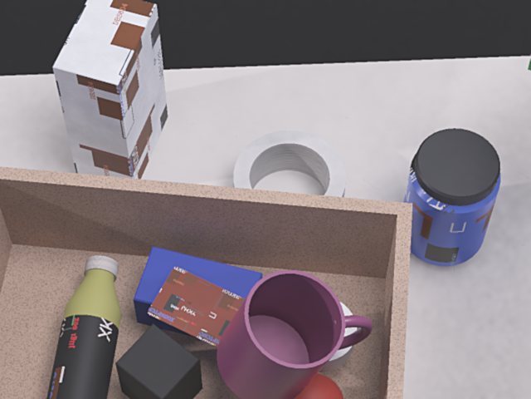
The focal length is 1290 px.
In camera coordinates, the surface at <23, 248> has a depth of 1223 mm.
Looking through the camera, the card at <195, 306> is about 1132 mm away.
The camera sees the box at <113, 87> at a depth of 1114 mm.
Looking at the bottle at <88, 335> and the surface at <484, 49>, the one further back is the surface at <484, 49>.
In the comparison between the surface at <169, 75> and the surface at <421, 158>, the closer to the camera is the surface at <421, 158>.
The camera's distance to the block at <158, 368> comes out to 1091 mm.
